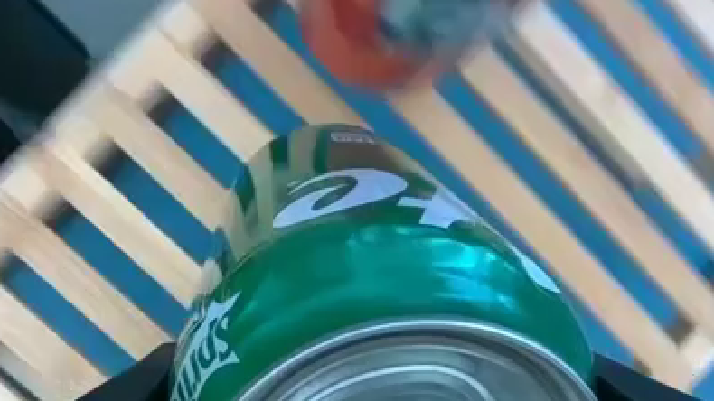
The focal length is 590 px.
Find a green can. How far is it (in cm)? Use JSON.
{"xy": [380, 394], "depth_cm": 7.7}
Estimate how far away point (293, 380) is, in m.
0.074
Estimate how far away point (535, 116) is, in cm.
22.9
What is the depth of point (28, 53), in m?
0.834
